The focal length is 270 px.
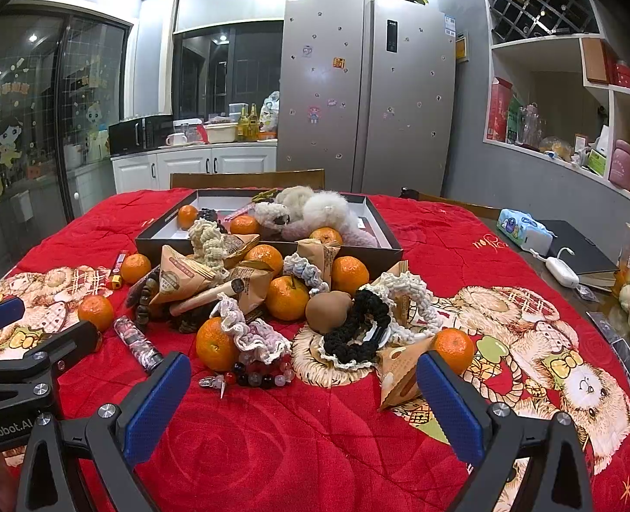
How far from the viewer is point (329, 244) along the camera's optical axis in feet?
0.87

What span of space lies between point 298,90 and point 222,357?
1281 mm

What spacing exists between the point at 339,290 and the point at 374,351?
0.07m

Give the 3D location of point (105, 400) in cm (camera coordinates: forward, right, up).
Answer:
(12.6, -14.9, -10.1)

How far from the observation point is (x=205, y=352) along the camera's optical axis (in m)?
0.16

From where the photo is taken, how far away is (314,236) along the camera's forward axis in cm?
30.1

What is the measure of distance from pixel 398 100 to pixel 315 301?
1.28m

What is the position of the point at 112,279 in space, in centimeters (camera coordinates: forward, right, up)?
(24.2, -23.2, -2.3)

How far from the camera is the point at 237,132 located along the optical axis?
1.64 metres

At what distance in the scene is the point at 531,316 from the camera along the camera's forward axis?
242 mm

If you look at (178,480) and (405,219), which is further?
(405,219)

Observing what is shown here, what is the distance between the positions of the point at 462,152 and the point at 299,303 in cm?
136.4

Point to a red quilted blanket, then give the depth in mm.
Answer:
(304, 448), 126 mm

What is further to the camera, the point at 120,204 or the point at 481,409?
the point at 120,204

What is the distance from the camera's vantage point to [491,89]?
2.792 feet

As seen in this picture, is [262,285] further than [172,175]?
No

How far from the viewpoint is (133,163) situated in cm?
156.5

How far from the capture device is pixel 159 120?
1.56 m
